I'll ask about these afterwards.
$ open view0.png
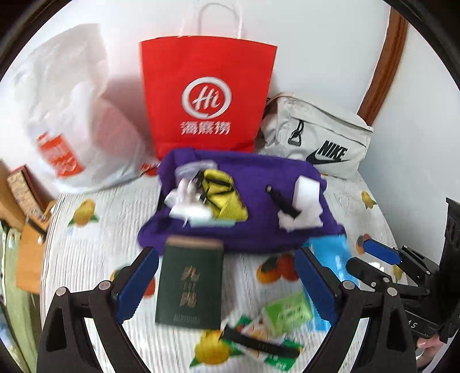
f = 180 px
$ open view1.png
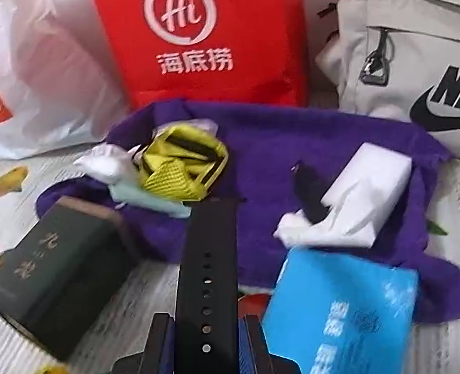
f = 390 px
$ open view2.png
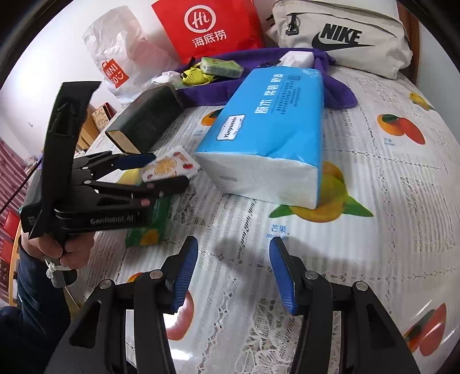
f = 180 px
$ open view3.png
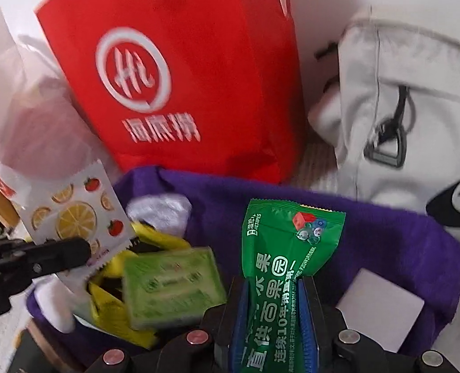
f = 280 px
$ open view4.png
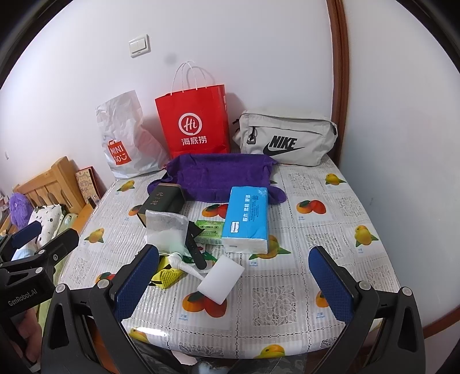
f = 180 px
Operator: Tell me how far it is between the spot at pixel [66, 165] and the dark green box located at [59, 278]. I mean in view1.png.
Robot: Approximately 27.0 centimeters.
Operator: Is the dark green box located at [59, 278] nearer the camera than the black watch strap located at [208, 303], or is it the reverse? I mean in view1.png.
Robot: The black watch strap is the nearer one.
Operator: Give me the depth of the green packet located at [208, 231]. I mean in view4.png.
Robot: I'd say 37.5 centimeters.
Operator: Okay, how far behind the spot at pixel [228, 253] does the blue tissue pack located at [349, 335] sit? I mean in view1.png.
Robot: I'd say 5.9 centimeters.
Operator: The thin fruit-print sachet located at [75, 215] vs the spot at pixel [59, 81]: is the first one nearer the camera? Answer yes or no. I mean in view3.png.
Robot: Yes
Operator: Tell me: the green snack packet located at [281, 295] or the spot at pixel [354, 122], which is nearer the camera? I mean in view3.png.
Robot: The green snack packet located at [281, 295] is nearer.
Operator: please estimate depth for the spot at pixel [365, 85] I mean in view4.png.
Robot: 42.4 centimeters or so.
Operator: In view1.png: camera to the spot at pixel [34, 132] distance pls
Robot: 47.4 centimeters or so.
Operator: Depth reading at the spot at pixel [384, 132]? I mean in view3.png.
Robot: Roughly 18.4 centimeters from the viewpoint.
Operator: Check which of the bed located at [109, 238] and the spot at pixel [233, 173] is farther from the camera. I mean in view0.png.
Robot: The spot at pixel [233, 173] sits farther back.
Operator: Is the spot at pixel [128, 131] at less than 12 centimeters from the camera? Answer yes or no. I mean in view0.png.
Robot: No
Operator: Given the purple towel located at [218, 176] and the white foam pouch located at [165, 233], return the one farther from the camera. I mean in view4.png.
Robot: My answer is the purple towel.
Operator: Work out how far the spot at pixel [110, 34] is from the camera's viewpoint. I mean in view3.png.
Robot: Close to 19.7 centimeters.
